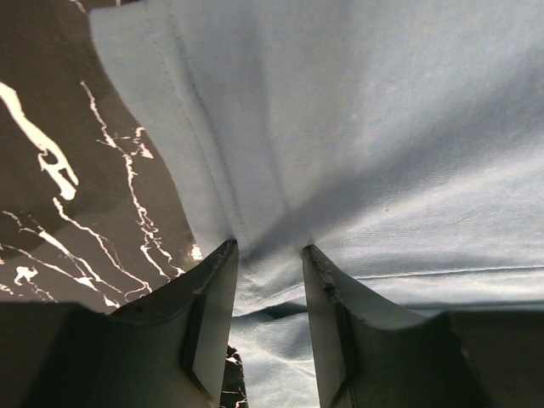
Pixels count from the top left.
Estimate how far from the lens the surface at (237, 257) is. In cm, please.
15 cm
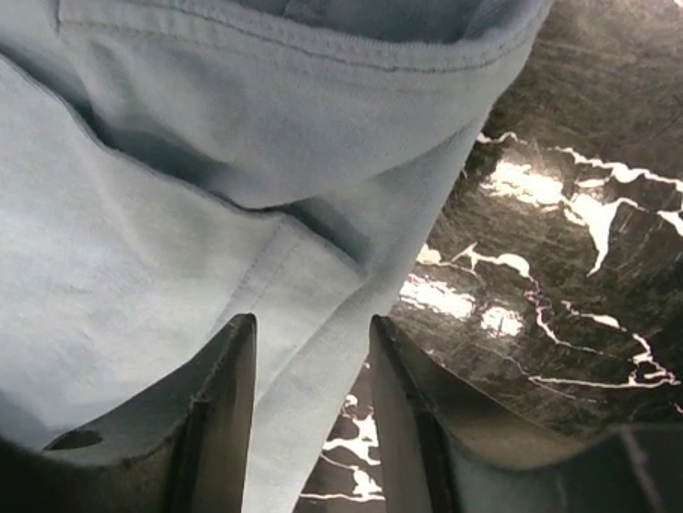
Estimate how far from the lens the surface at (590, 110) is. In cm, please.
13 cm
